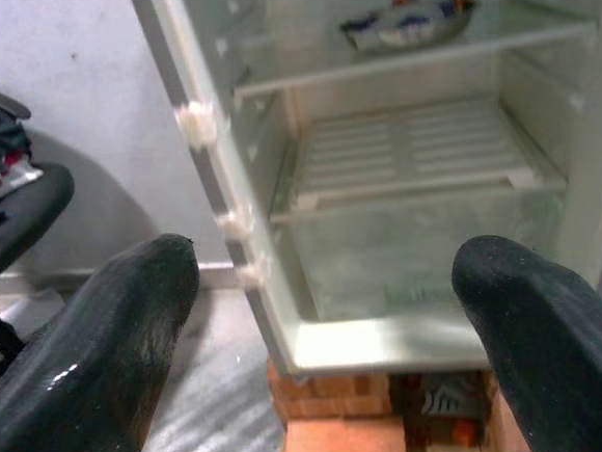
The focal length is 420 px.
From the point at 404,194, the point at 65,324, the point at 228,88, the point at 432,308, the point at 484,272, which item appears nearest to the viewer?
the point at 65,324

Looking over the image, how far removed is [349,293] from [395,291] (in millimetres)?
74

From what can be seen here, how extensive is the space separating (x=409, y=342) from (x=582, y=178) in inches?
12.99

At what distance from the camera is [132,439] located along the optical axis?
7.1 cm

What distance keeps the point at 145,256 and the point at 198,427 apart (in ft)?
3.01

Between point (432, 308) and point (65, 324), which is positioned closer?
point (65, 324)

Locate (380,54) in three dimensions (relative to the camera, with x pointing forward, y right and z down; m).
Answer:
(0.470, 0.088, -0.190)

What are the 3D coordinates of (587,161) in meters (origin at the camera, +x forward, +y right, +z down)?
(0.463, 0.317, -0.071)

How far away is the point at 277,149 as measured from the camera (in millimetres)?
670

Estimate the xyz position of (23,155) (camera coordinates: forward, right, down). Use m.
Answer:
(0.884, -0.583, -0.148)

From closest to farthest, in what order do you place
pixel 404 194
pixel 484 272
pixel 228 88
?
pixel 484 272, pixel 228 88, pixel 404 194

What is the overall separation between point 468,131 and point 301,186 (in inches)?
10.18

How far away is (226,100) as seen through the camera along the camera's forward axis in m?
0.47

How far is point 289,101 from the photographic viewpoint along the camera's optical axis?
2.512ft

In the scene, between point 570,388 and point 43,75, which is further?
point 43,75

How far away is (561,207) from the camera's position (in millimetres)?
533

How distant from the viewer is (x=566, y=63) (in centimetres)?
47.9

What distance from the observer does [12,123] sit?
0.87 m

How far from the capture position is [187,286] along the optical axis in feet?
0.32

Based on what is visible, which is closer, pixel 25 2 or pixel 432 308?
pixel 432 308

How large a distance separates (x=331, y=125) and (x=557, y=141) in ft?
1.17

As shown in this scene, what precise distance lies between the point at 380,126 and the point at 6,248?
70.5 centimetres

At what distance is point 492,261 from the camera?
8.4cm
